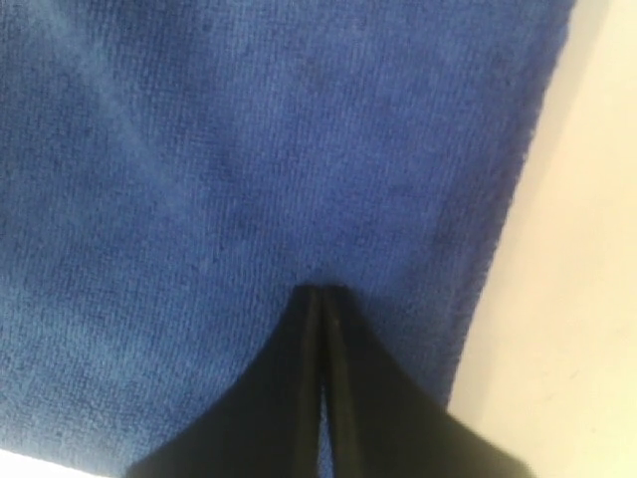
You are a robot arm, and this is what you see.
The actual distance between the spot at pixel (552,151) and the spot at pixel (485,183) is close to 1.8 centimetres.
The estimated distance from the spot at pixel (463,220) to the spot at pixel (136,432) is 9.7 centimetres.
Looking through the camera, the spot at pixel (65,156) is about 11.5 centimetres away.
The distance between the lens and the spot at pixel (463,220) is 11.4 centimetres.
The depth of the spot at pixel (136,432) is 12.6 centimetres.
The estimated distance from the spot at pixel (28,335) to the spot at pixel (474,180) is 11.4 centimetres.
